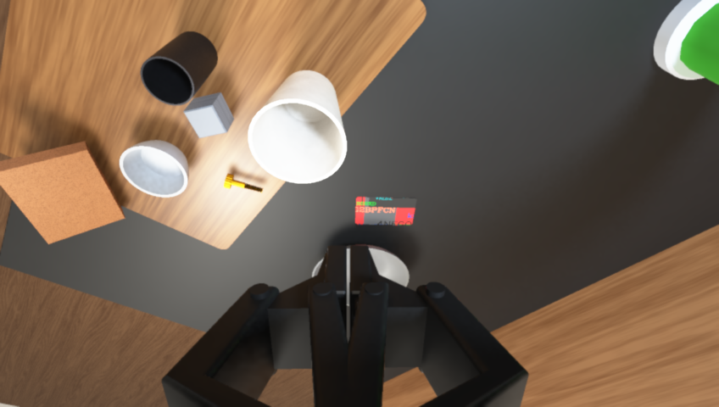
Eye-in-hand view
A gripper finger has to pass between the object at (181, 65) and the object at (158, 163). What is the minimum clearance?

94 mm

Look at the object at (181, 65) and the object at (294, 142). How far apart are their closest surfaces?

57 mm

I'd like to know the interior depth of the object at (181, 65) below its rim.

72 mm

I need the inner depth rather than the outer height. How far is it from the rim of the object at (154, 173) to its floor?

27 mm

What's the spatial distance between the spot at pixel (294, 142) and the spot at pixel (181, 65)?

126 mm

